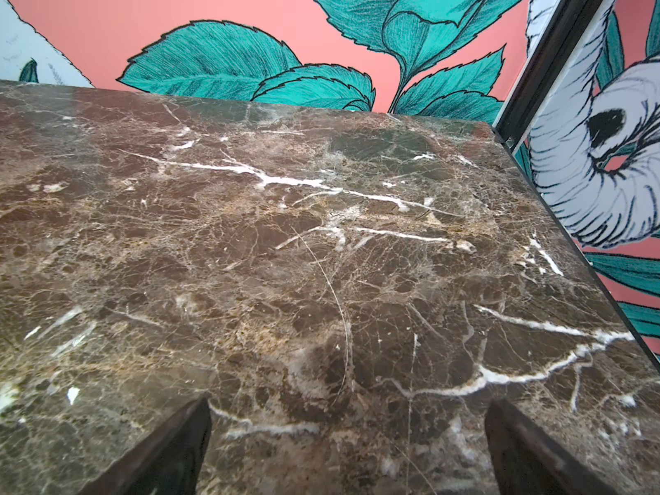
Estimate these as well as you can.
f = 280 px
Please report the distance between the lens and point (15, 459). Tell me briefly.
I'd say 13.3 cm.
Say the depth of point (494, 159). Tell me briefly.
It's about 32.3 cm away.
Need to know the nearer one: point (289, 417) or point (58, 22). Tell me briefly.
That would be point (289, 417).
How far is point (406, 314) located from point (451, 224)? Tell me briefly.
They're about 10.4 cm apart.
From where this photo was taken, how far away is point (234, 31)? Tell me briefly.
33.8 cm or so.
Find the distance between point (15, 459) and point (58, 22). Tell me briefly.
~41.9 cm
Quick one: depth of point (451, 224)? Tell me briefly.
I'd estimate 24.9 cm.
